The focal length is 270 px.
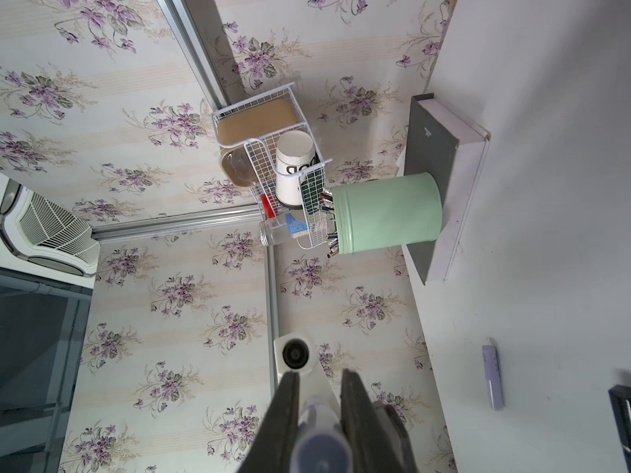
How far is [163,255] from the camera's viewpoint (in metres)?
0.858

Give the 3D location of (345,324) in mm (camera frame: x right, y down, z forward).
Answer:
(84, 230, 745)

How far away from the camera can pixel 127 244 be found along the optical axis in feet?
2.891

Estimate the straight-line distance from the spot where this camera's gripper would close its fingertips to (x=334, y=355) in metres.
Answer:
0.675

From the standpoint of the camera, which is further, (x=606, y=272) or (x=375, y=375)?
(x=375, y=375)

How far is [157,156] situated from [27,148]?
0.245 m

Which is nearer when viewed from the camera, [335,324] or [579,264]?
[579,264]

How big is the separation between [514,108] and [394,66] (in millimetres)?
269

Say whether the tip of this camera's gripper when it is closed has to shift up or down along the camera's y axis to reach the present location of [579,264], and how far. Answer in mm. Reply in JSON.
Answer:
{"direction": "up", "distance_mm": 27}

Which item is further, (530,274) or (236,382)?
(236,382)

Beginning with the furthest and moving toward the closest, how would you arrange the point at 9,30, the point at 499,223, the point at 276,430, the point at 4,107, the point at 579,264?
the point at 4,107
the point at 9,30
the point at 499,223
the point at 579,264
the point at 276,430

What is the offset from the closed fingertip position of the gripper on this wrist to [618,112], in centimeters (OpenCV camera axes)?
(21.9, -13.4, 9.5)

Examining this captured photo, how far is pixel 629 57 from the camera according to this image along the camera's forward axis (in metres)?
0.181

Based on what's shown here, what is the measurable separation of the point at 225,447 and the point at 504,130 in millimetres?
834

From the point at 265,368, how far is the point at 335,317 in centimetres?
22.9

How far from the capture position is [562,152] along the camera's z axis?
0.238m

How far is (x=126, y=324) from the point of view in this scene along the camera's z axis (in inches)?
31.19

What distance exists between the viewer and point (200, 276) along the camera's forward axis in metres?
0.827

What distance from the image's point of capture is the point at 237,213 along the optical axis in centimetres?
84.6

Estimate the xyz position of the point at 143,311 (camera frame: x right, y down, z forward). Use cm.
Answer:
(-51.8, 21.2, 80.1)

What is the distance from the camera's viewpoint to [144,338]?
0.774 m

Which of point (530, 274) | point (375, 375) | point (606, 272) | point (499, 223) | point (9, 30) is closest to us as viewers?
point (606, 272)

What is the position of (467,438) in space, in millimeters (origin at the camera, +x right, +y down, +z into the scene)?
(284, 353, 498)

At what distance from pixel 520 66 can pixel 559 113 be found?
2.77 inches

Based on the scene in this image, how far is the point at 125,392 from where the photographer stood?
0.728 meters

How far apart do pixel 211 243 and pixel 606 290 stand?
2.838ft

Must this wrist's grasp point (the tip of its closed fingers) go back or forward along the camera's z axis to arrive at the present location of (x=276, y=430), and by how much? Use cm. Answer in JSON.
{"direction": "back", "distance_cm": 2.8}
